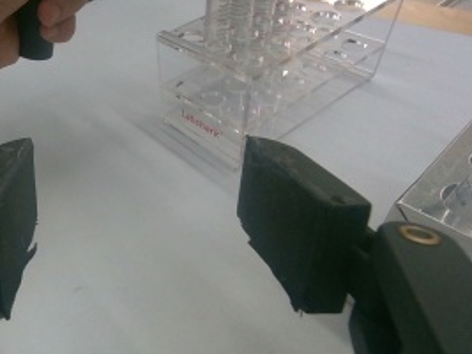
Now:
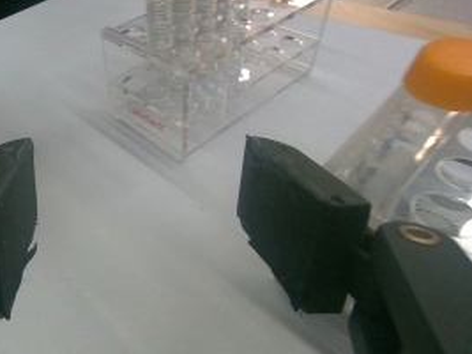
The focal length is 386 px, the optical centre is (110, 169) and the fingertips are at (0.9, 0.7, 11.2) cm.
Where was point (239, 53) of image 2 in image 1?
[299, 58]
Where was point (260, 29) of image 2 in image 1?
[326, 33]
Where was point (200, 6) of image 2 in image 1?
[259, 8]
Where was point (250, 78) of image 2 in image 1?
[308, 84]
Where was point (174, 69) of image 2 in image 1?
[234, 75]
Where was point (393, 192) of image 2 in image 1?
out of view
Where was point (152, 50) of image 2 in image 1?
[211, 54]
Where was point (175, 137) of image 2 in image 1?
[230, 144]
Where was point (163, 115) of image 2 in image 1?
[219, 121]
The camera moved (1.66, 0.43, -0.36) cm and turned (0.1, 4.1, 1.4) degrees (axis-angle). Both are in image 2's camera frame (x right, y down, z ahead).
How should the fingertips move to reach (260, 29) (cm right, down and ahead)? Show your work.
Match in image 1: (326, 33)
Lens distortion: small
With the camera's turn undone = (326, 33) rotated by (-0.1, -4.1, -1.4) degrees = (288, 34)
Disparity in x = 288 - 260 = 28 px
Pixels from centre = 288 - 110 = 178 px
Depth = (focal length · move right - pixels from centre · move ahead) / disparity = (386 · 1.66 - 178 · (-0.36)) / 28 = (640.76 - (-64.08)) / 28 = 704.84 / 28 = 25.2 cm
Right of the camera = (x - centre x) · depth / focal length = (260 - 110) · 25.2 / 386 = 9.8 cm
Down from the camera = (y - centre y) · depth / focal length = (29 - 169) · 25.2 / 386 = -9.1 cm
From the fingertips = (right, down, depth) - fingertips = (9.8, -9.1, 25.2) - (0.9, 0.7, 11.2) = (8.9, -9.8, 14.0) cm
Between the fingers? no
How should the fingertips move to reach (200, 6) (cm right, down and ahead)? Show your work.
Match in image 1: (259, 8)
Lens distortion: small
With the camera's turn undone = (259, 8) rotated by (-0.1, -4.1, -1.4) degrees = (224, 9)
Disparity in x = 224 - 200 = 24 px
Pixels from centre = 224 - 110 = 114 px
Depth = (focal length · move right - pixels from centre · move ahead) / disparity = (386 · 1.66 - 114 · (-0.36)) / 24 = (640.76 - (-41.04)) / 24 = 681.8 / 24 = 28.4 cm
Right of the camera = (x - centre x) · depth / focal length = (200 - 110) · 28.4 / 386 = 6.6 cm
Down from the camera = (y - centre y) · depth / focal length = (6 - 169) · 28.4 / 386 = -12.0 cm
From the fingertips = (right, down, depth) - fingertips = (6.6, -12.0, 28.4) - (0.9, 0.7, 11.2) = (5.7, -12.7, 17.2) cm
Between the fingers? no
